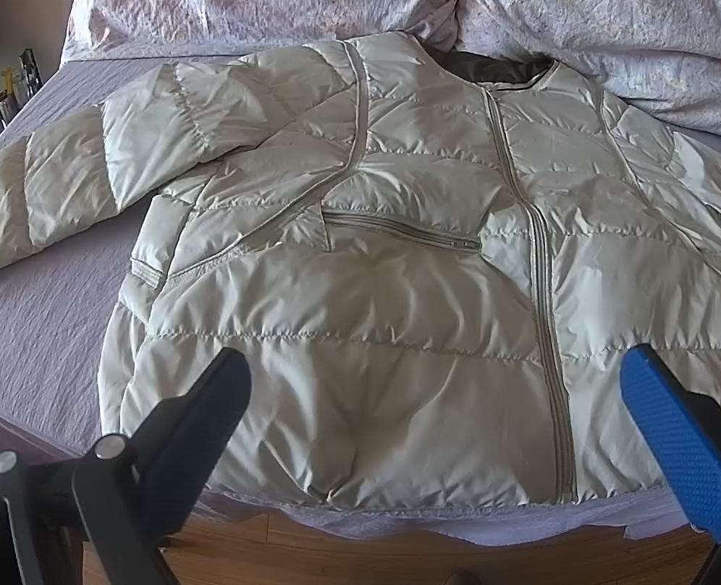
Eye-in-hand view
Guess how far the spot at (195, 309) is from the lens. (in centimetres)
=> Approximately 24.7 centimetres.
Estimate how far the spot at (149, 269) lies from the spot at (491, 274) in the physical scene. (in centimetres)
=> I'd say 23.6 centimetres.
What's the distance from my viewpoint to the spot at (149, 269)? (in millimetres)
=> The depth is 278 millimetres.
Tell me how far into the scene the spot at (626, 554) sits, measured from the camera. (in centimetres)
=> Depth: 80.9 centimetres.
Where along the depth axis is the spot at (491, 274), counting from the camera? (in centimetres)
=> Roughly 30.0 centimetres.
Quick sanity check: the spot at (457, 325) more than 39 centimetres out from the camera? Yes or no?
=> no
